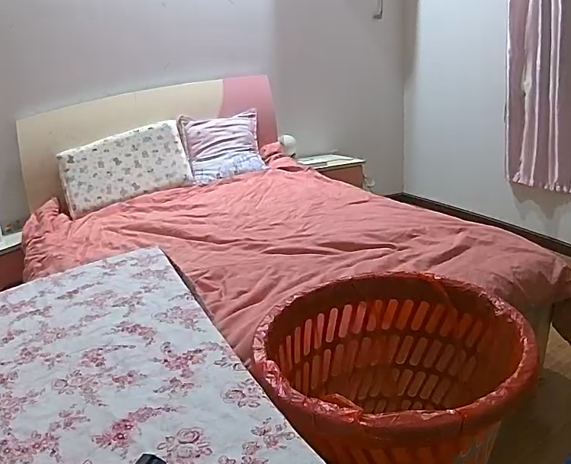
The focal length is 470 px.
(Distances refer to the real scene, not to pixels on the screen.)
pixel x=505, y=153 to pixel x=341, y=200 dist: 1.34 meters
measured depth of pixel x=169, y=252: 1.47 meters
camera depth of pixel x=568, y=288: 1.16 meters
